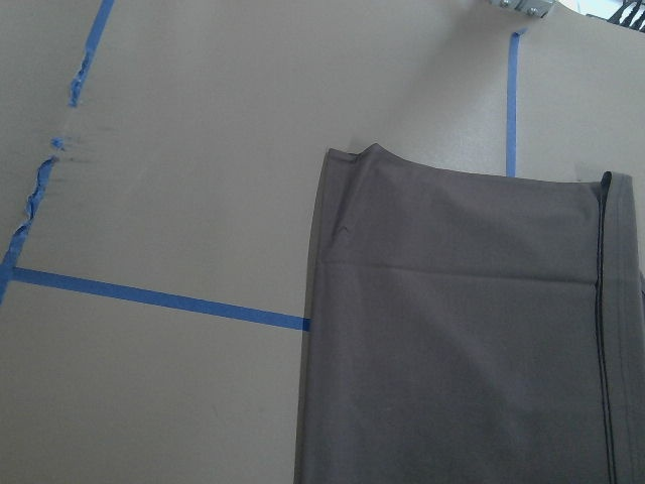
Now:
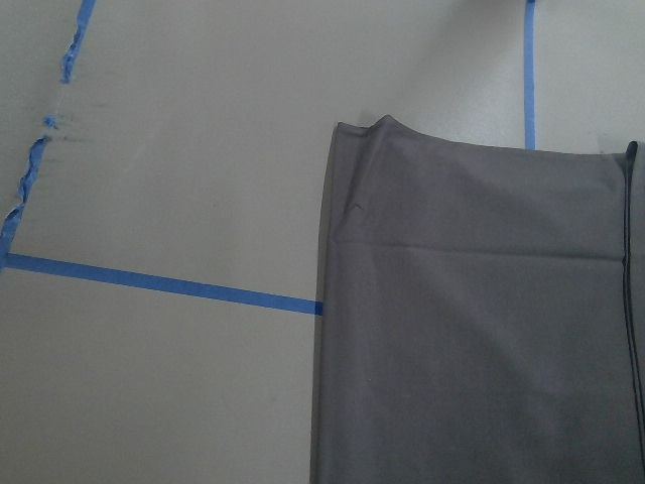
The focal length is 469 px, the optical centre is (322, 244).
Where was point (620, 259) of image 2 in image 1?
[593, 283]
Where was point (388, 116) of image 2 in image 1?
[376, 144]
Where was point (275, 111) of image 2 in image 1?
[270, 137]
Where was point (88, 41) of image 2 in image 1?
[95, 67]
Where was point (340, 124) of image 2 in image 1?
[331, 150]
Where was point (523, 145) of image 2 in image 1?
[504, 172]
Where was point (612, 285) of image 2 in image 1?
[584, 308]
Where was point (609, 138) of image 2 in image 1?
[586, 167]
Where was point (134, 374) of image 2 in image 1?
[131, 384]
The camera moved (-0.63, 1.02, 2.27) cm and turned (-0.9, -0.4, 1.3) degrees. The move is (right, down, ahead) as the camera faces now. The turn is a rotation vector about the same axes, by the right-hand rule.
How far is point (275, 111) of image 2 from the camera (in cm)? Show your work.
Same point in image 1: (270, 137)
Lens distortion: small
Without the rotation = (270, 137) rotated by (0.9, 0.4, -1.3) degrees = (271, 130)
Disparity in y = 130 - 111 = 19 px
Pixels from centre = 130 - 244 = -114 px
Depth = (focal length * move down - pixels from centre * move ahead) / disparity = (469 * 1.02 - (-114) * 2.27) / 19 = (478.38 - (-258.78)) / 19 = 737.16 / 19 = 38.8 cm
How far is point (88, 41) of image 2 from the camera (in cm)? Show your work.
Same point in image 1: (95, 67)
Lens distortion: small
Without the rotation = (95, 67) rotated by (0.9, 0.4, -1.3) degrees = (94, 64)
Disparity in y = 64 - 41 = 23 px
Pixels from centre = 64 - 244 = -180 px
Depth = (focal length * move down - pixels from centre * move ahead) / disparity = (469 * 1.02 - (-180) * 2.27) / 23 = (478.38 - (-408.6)) / 23 = 886.98 / 23 = 38.6 cm
